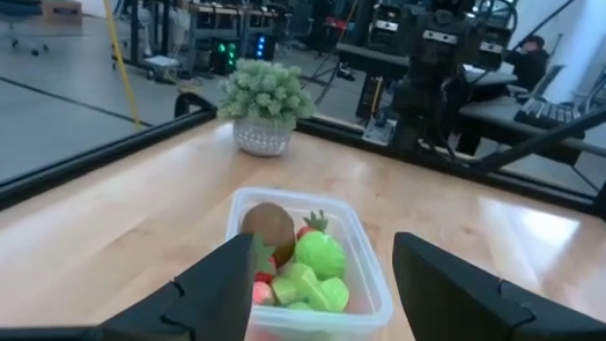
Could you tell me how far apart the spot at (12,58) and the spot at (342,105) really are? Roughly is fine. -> ~3.2 m
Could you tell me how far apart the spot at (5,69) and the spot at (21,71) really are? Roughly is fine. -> ~0.1 m
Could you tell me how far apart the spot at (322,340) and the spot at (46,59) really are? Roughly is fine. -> ~4.5 m
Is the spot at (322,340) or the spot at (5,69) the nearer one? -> the spot at (322,340)
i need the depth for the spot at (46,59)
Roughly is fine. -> ~3.7 m
